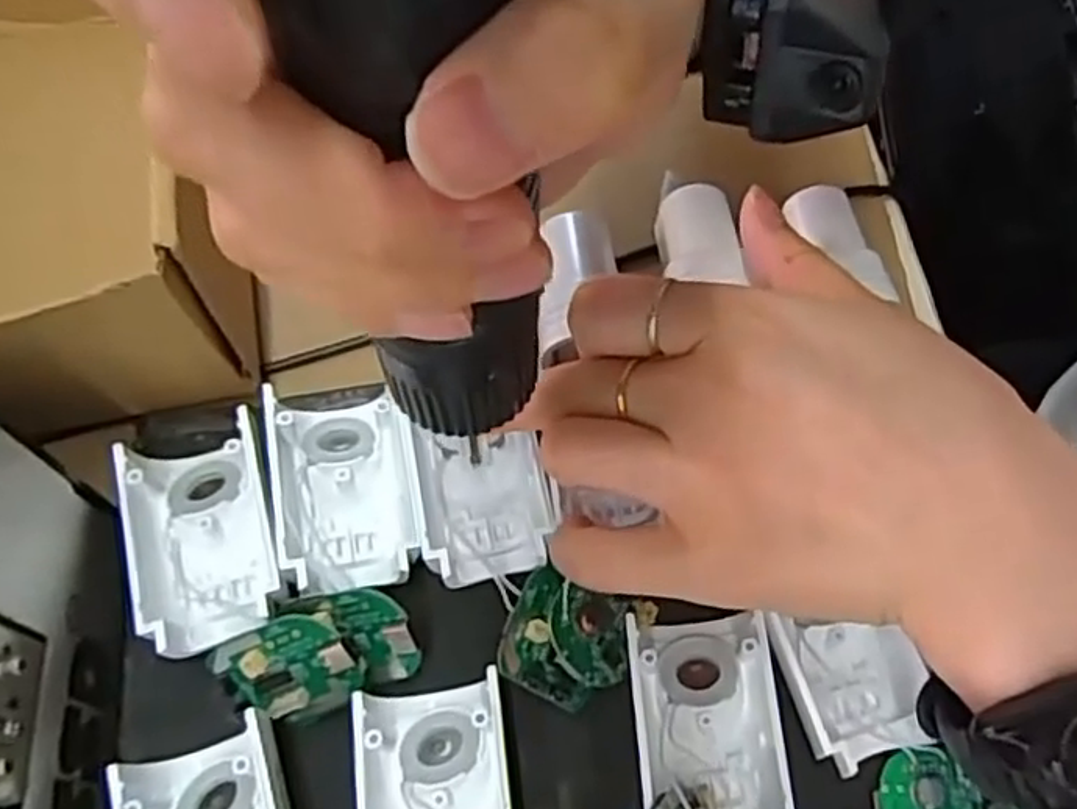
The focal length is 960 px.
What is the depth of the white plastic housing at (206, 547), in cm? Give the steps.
Edge pixels: (165, 423), (208, 651)
Physical span ≈ 6.0 cm
Apparent span = √((208 - 165)² + (651 - 423)²) = 232 px
Depth = focal length · physical span / apparent span = 960 · 6.0 / 232 = 24.8 cm
